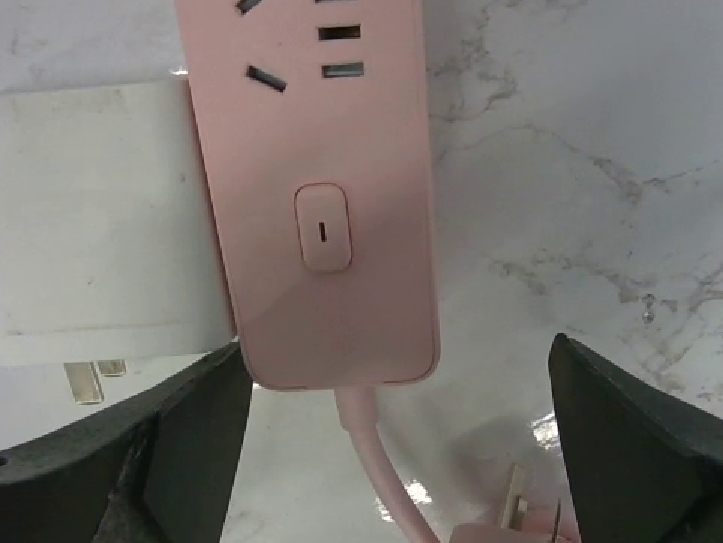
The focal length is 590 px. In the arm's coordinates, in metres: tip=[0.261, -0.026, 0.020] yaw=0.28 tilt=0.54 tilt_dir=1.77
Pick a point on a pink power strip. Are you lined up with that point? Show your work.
Pink power strip: at (300, 23)
Where the gripper would land: (398, 357)
Offset right in the image ≈ -0.016 m
Offset up in the image ≈ 0.077 m
Image right, in the arm's axes = (cos(yaw), sin(yaw)) = (cos(0.28), sin(0.28)) = (0.961, 0.276)
Image up, in the arm's axes = (-sin(yaw), cos(yaw)) = (-0.276, 0.961)
Move = offset right × image right + offset up × image up = -0.016 × (0.961, 0.276) + 0.077 × (-0.276, 0.961) = (-0.037, 0.070) m
Target = tip + move = (0.261, -0.026) + (-0.037, 0.070) = (0.224, 0.044) m
Distance to move = √((-0.037)² + 0.070²) = 0.079 m
Lined up (within 0.02 m)? 0.079 ≥ 0.02, so no
